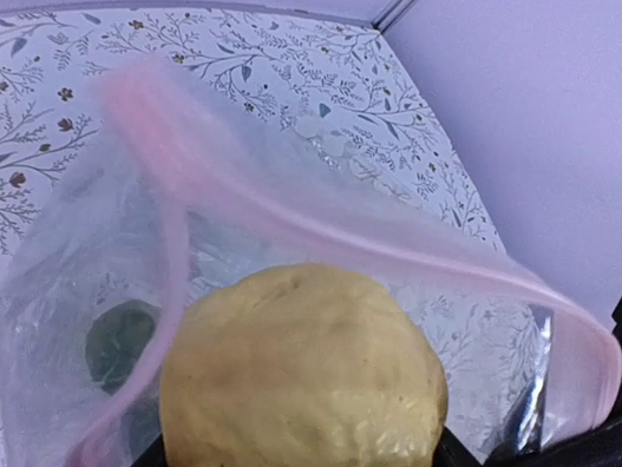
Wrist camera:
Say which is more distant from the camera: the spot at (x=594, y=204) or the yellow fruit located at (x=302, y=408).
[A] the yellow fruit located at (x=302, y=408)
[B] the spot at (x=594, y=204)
B
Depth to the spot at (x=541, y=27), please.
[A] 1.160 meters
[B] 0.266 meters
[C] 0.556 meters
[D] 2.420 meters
C
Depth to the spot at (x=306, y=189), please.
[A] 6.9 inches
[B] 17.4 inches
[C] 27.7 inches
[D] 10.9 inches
B
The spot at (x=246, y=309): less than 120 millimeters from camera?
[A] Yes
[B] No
A
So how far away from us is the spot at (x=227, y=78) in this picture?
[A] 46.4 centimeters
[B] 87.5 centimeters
A
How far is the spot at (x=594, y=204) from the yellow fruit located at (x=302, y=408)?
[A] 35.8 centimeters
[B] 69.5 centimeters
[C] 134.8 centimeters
B
